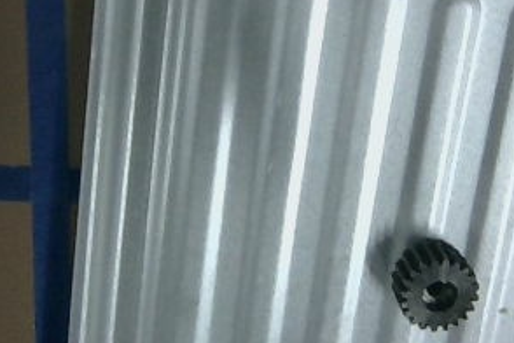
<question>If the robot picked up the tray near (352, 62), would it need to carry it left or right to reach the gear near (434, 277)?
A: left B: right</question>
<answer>B</answer>
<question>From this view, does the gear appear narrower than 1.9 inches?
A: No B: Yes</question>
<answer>B</answer>
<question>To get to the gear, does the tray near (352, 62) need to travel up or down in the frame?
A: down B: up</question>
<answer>A</answer>
